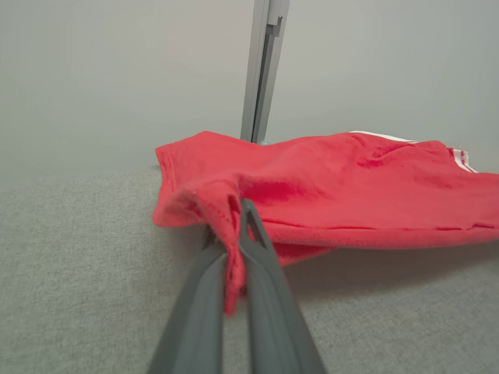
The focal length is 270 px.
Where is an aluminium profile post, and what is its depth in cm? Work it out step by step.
Location: (264, 65)
Endpoints: (247, 67), (276, 72)
Size in pixels = sqrt((276 - 247)^2 + (72 - 67)^2) = 29 px
Physical size ≈ 6.2 cm
Distance = focal length * physical size / size in pixels = 270 * 6.2 / 29 = 57.7 cm
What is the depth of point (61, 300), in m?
0.156
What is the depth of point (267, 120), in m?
0.618
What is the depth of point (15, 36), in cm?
39.9
